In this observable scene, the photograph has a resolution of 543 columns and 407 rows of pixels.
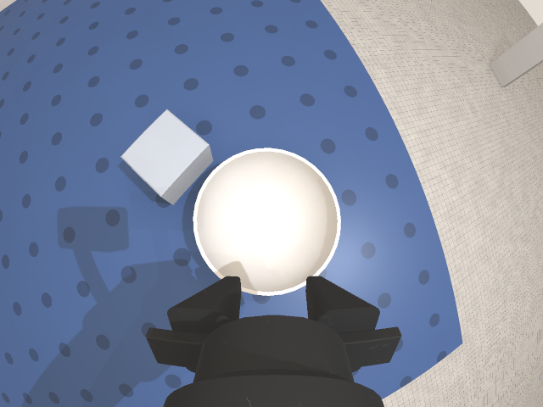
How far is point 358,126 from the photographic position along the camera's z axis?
26.8cm

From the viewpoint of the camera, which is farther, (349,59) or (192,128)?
(349,59)

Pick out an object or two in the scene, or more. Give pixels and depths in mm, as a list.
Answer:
- block [169,156]: 195 mm
- bowl [266,220]: 236 mm

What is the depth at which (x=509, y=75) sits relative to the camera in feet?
3.64

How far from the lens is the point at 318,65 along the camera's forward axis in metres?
0.28

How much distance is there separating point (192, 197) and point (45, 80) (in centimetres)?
26.8

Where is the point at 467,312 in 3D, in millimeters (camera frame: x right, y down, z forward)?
(886, 492, 916)

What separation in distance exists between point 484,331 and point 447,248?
526 millimetres

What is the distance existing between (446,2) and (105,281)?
7.994 feet

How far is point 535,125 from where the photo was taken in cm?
122.8

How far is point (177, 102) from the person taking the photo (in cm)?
24.8

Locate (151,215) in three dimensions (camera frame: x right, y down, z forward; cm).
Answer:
(-10.9, 1.1, 22.7)

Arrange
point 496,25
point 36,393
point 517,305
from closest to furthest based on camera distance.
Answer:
point 36,393, point 517,305, point 496,25

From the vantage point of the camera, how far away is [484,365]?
0.88 m

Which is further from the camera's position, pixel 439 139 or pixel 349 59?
pixel 439 139

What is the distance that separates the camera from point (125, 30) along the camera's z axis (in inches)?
10.12

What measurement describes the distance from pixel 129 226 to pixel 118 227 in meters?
0.01

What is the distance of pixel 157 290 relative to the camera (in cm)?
21.7
